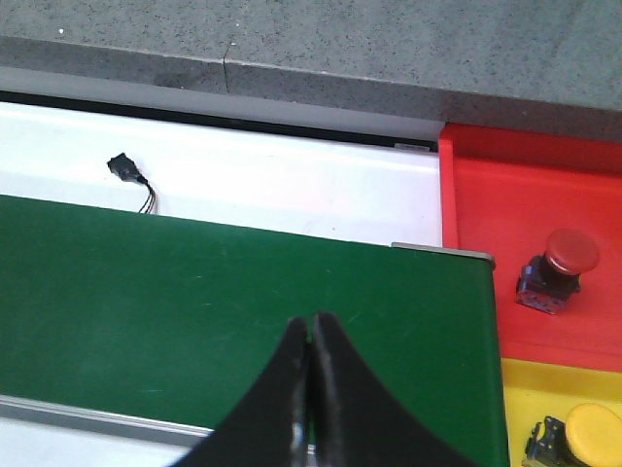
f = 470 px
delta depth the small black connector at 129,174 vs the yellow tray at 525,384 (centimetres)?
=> 10.9 centimeters
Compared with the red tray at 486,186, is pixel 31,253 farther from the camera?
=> no
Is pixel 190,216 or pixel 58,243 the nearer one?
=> pixel 58,243
